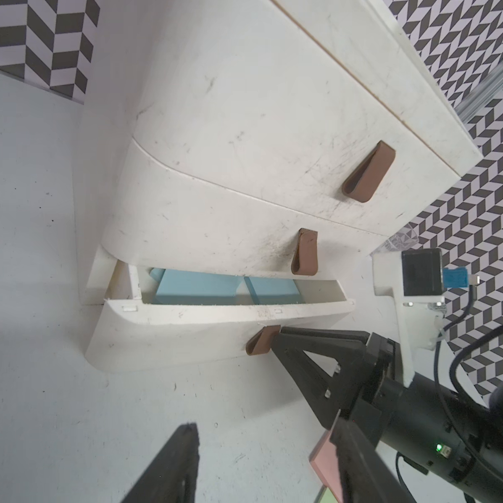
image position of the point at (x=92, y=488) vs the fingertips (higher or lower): lower
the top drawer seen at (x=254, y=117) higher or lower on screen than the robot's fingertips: higher
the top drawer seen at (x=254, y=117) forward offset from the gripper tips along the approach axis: 0.085 meters
